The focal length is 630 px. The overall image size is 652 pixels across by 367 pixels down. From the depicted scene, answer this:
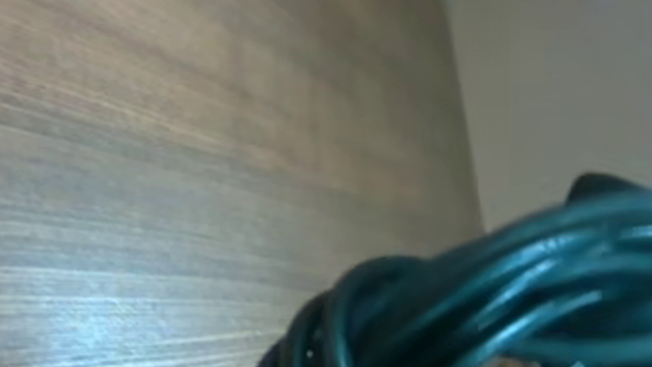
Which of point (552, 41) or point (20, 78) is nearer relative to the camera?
point (20, 78)

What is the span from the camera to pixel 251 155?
44.5cm

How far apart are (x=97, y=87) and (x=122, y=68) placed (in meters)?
0.03

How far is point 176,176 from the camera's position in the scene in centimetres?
37.2

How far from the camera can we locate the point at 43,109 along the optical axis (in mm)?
300

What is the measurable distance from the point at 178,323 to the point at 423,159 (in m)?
0.47

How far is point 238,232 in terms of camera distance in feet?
1.34

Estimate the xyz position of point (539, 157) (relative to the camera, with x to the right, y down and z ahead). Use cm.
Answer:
(29.8, -3.5, 90.0)

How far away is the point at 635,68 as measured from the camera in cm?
85.7

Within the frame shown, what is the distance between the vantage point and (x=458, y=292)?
3.56 inches

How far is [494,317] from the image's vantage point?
0.09m

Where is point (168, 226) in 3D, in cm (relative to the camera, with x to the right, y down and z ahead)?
(-9.0, 2.5, 35.4)

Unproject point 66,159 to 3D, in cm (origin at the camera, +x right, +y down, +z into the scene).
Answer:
(-12.8, -1.2, 30.4)

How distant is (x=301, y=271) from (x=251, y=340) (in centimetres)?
8.6

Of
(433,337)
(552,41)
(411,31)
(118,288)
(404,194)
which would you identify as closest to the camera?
(433,337)

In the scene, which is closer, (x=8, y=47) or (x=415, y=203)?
(x=8, y=47)

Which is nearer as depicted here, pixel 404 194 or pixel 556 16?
pixel 404 194

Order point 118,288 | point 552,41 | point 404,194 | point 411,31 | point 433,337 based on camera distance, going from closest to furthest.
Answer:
point 433,337 → point 118,288 → point 404,194 → point 411,31 → point 552,41

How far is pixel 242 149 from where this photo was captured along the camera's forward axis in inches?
17.20

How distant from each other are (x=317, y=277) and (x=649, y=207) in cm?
39.6

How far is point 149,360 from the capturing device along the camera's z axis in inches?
12.52

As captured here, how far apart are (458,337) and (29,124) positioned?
0.26 meters

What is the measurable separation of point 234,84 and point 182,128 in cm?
7.6
